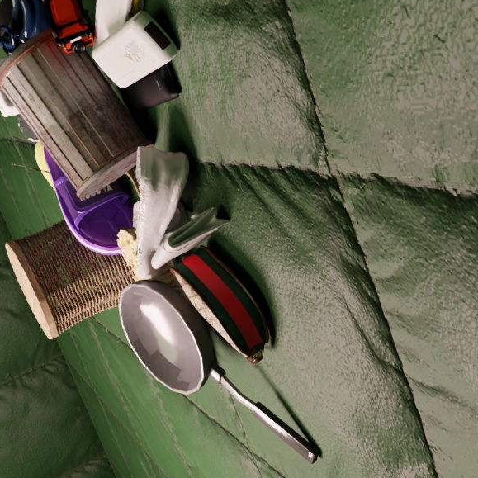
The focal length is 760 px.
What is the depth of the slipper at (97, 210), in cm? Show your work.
Edge pixels: (42, 149), (119, 253)
Actual size across the line of sight: about 21.1 cm
Size in the image = sqrt((119 - 42)^2 + (253 - 149)^2) = 129 px
Distance = focal length * actual size / size in the image = 760 * 21.1 / 129 = 124.3 cm
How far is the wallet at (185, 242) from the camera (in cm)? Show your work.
Edge pixels: (152, 268), (226, 219)
Actual size across the line of sight: about 10.8 cm
Size in the image = sqrt((226 - 152)^2 + (268 - 219)^2) = 89 px
Distance = focal length * actual size / size in the image = 760 * 10.8 / 89 = 92.2 cm
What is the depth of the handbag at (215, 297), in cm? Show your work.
Edge pixels: (179, 257), (261, 358)
Actual size across the line of sight: about 16.5 cm
Size in the image = sqrt((261 - 179)^2 + (358 - 257)^2) = 130 px
Distance = focal length * actual size / size in the image = 760 * 16.5 / 130 = 96.5 cm
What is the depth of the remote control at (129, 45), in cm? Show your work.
Edge pixels: (105, 74), (164, 30)
Actual size across the line of sight: about 8.3 cm
Size in the image = sqrt((164 - 105)^2 + (74 - 30)^2) = 74 px
Distance = focal length * actual size / size in the image = 760 * 8.3 / 74 = 85.2 cm
